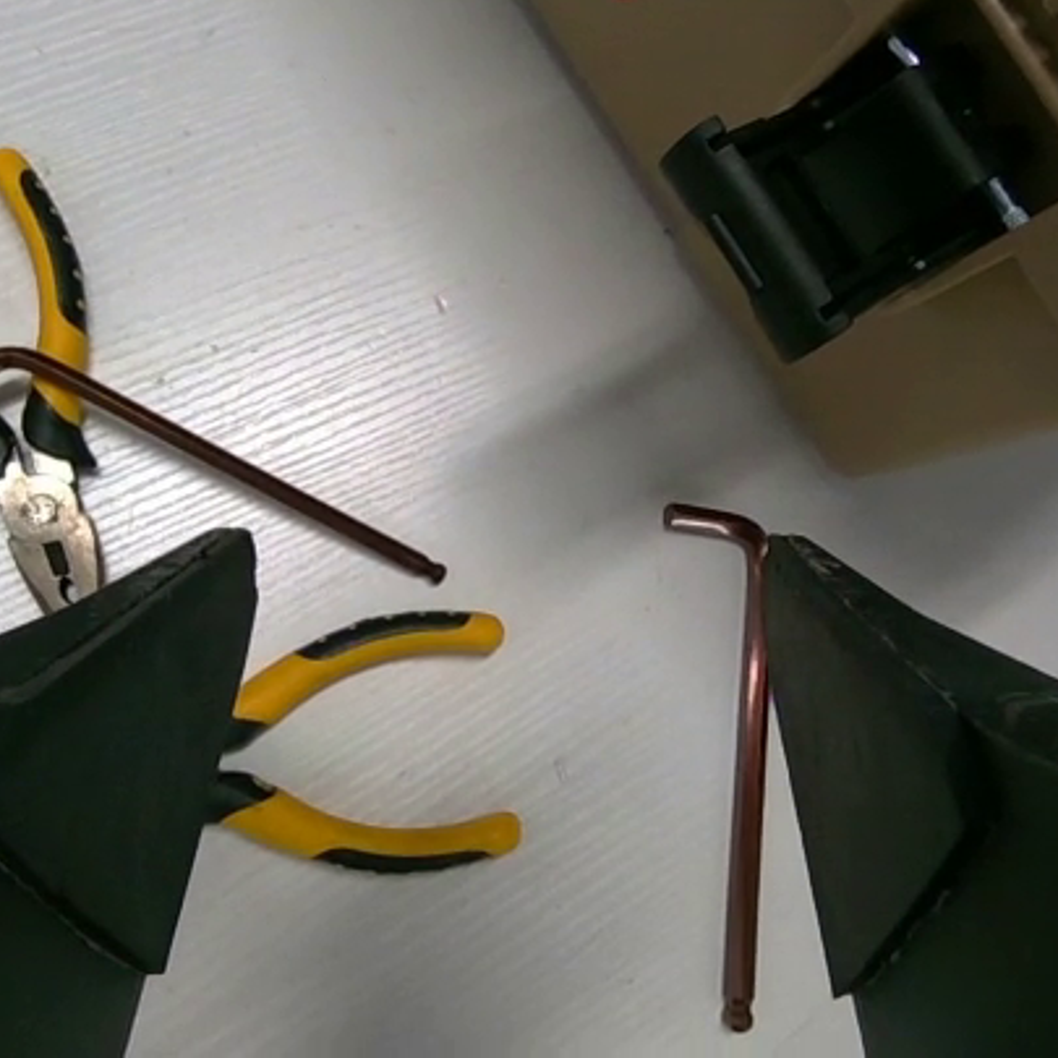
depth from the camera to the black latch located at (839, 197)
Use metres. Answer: Looks like 0.21 m.
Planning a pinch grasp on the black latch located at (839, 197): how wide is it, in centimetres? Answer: roughly 6 cm
